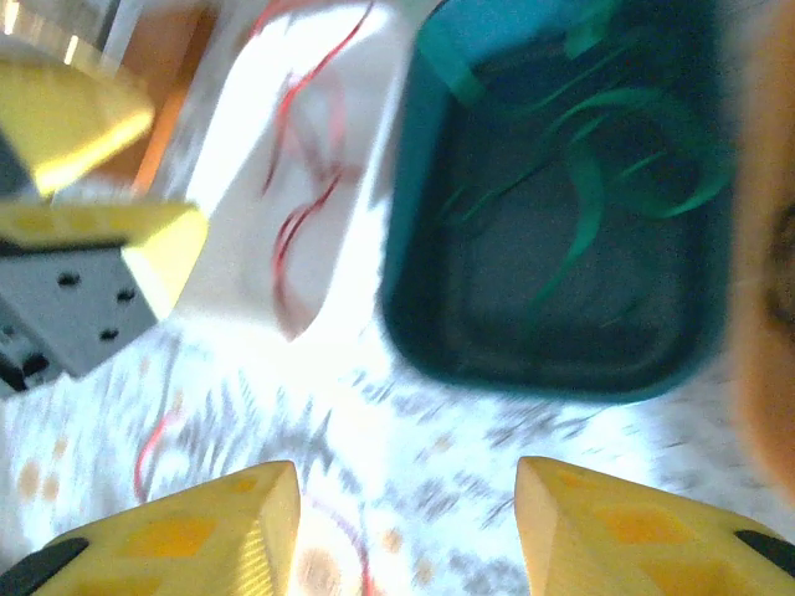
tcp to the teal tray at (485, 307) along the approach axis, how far 19.9 cm
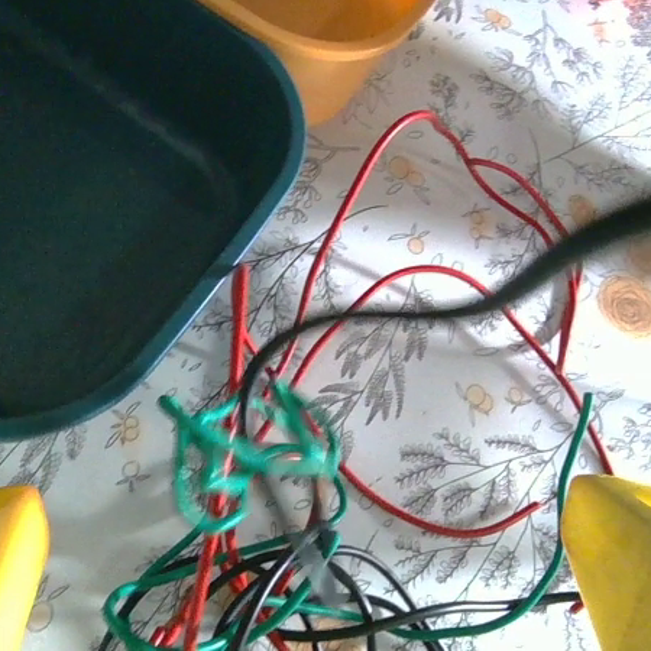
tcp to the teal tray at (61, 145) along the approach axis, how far 16.8 cm
